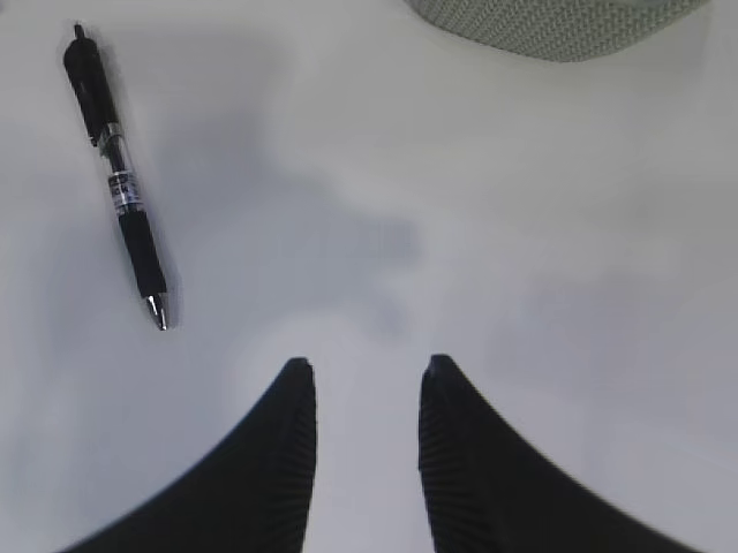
how much sideways and how much vertical for the gripper to target the black pen at (83, 62)
Report lengths in inches.
=> 4.9 inches left, 1.8 inches up
Along the gripper's pointing direction, would the black pen at (83, 62) lie beyond a 20 inches advance?
=> No
